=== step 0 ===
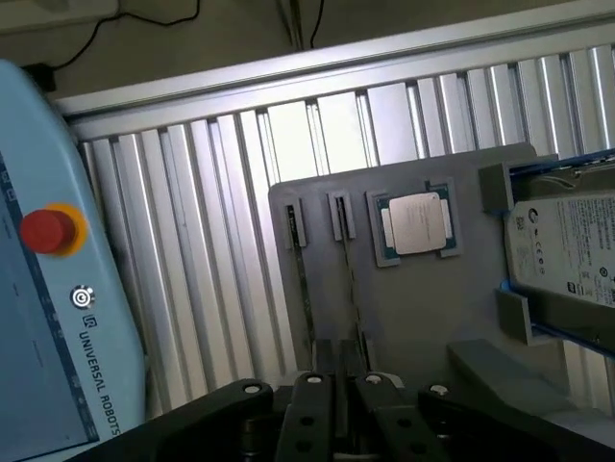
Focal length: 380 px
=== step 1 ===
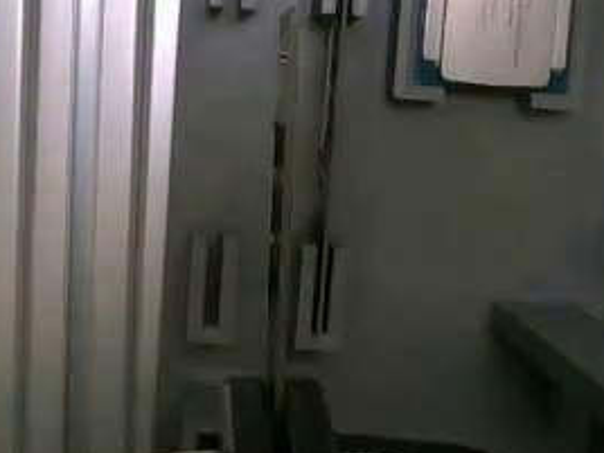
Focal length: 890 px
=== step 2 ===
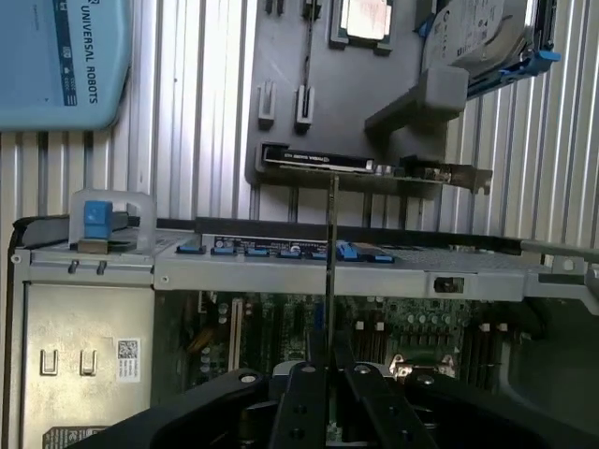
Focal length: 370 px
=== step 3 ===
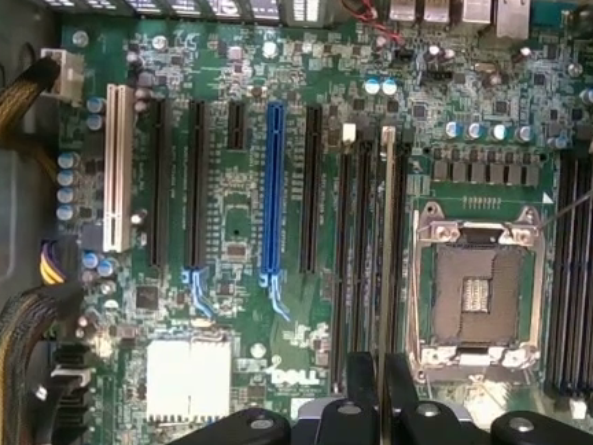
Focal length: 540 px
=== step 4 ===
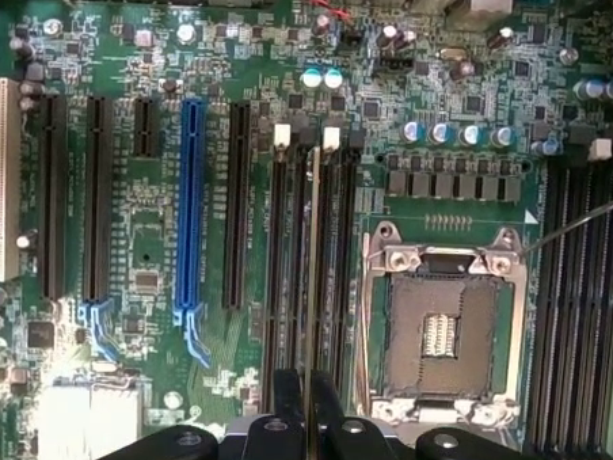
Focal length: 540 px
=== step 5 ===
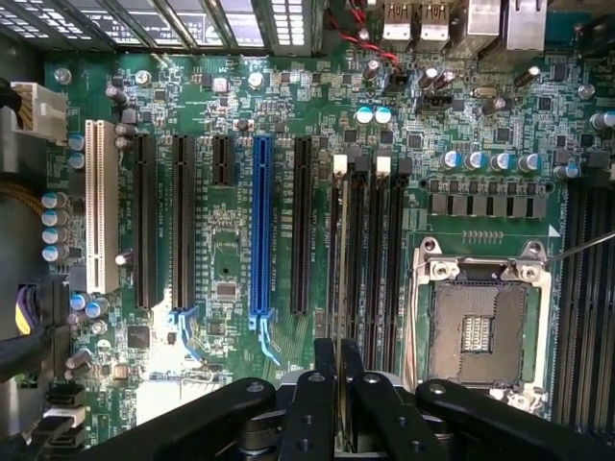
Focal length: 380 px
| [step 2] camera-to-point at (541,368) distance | 0.35 meters. |
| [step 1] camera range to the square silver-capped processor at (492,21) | 0.30 meters. |
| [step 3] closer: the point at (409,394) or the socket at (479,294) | The point at (409,394). |
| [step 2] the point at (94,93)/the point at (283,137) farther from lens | The point at (283,137). |
